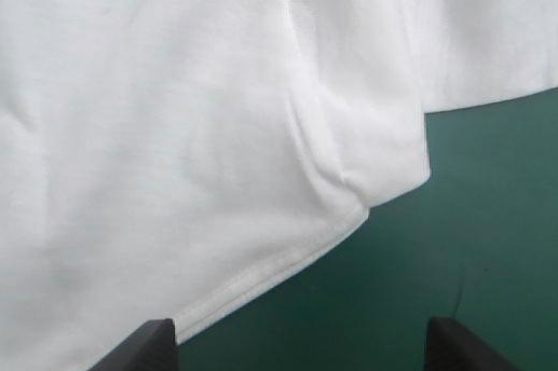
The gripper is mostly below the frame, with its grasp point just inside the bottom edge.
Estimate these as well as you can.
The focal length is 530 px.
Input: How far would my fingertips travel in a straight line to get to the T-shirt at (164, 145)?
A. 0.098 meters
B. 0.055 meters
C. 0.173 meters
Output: A
